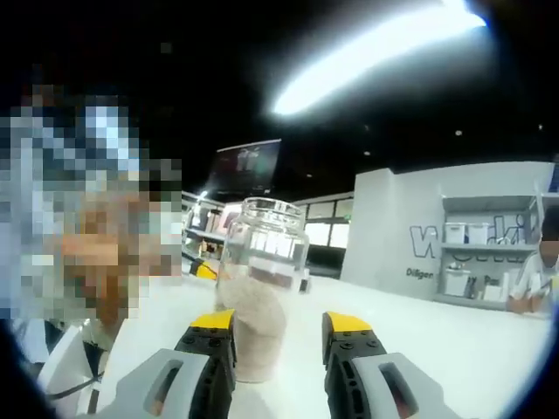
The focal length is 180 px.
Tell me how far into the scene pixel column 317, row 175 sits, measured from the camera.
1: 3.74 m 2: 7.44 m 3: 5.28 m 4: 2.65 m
1

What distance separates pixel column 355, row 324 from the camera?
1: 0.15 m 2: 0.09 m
2

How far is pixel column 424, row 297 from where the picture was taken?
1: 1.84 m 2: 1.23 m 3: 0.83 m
1

